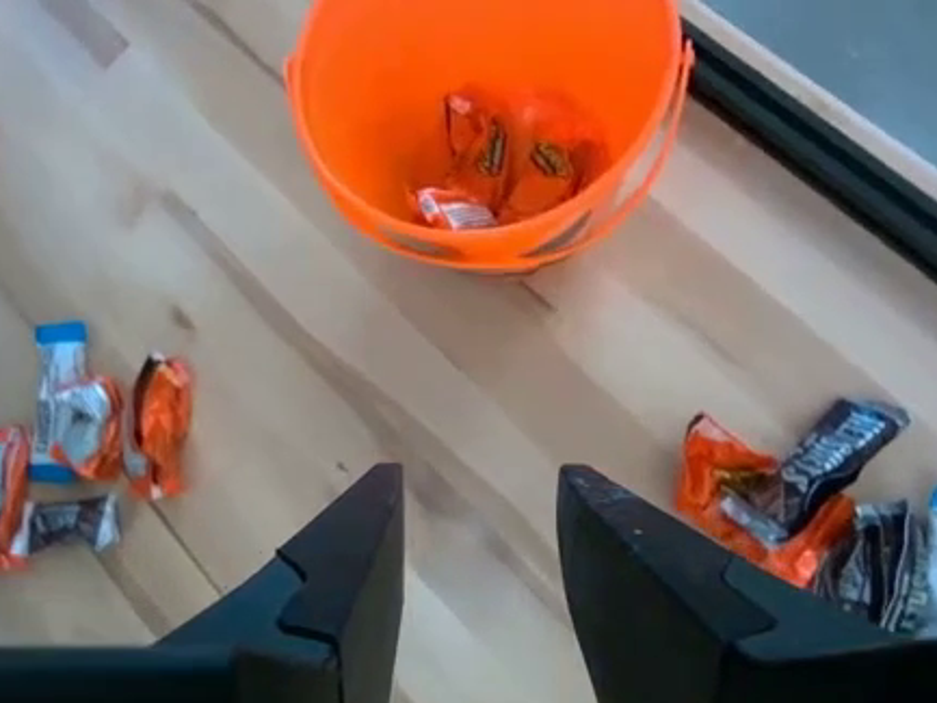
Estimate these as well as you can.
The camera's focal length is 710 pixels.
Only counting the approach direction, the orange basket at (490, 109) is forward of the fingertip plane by 11.6 in.
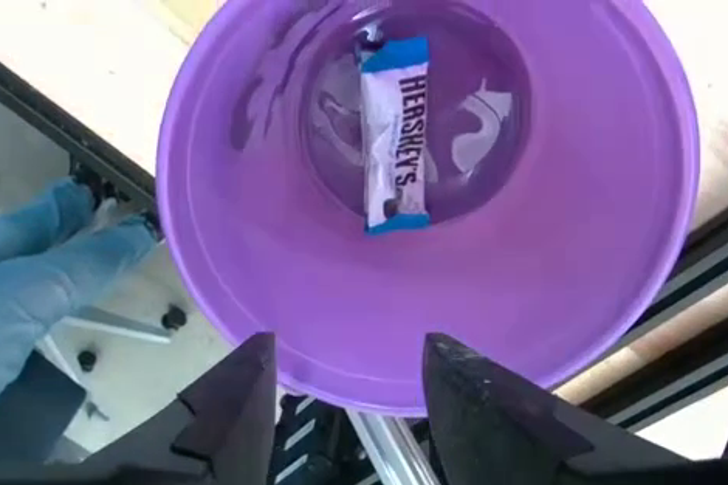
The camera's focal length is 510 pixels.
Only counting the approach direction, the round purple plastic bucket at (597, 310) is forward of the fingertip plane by 1.7 in.
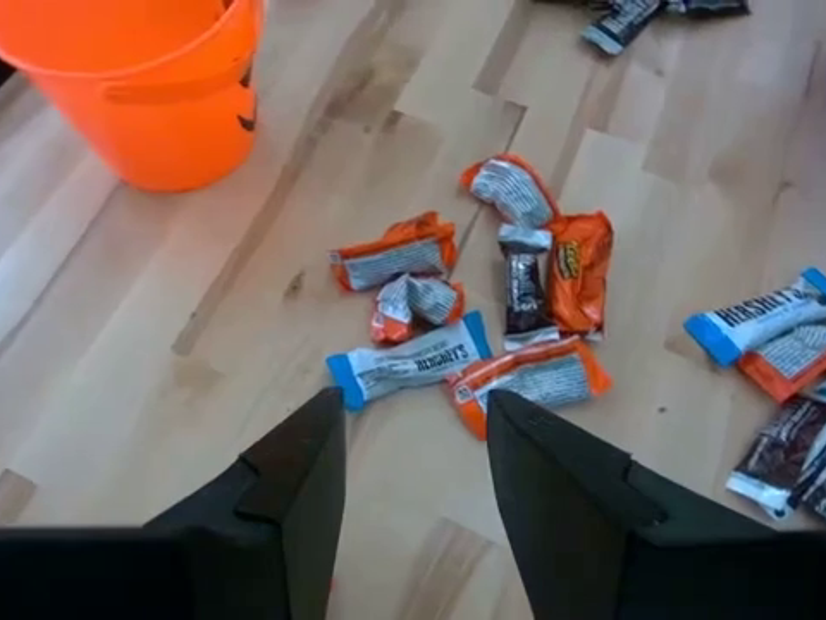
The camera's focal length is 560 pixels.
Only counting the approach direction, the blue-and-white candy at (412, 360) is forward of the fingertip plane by 7.3 in.
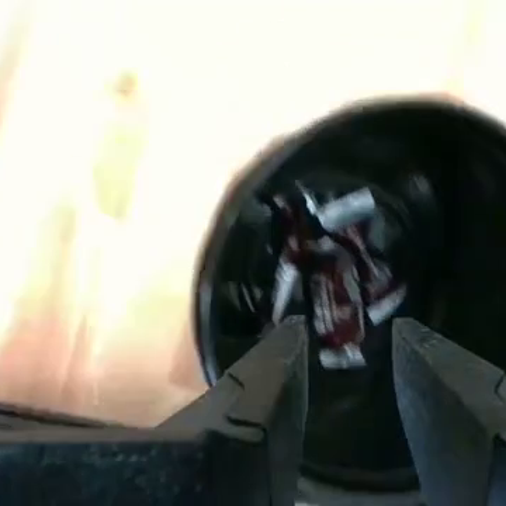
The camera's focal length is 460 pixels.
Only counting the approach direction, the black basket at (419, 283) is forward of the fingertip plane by 5.3 in.
